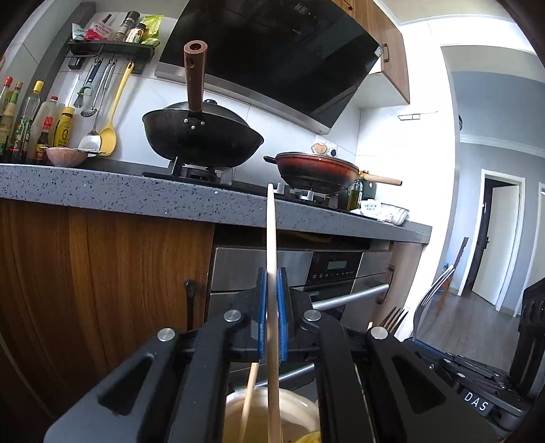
Estimate how far from the lens point (264, 177) is. Report lengths in meters. -> 0.961
What's farther from the viewpoint: point (363, 365) or point (172, 271)? -> point (172, 271)
In this picture, how far from the camera is point (298, 338)? Report lengths in meters. -> 0.070
How far would I have to move to get from point (172, 271) to point (318, 338) in a straight line? Report lengths in meters. -> 0.259
Does point (318, 338) lie beyond 0.1 meters of the camera? Write 1 for yes and 0 for no. -> 0
Figure out whether point (156, 191) or point (417, 237) is nearer the camera. -> point (156, 191)
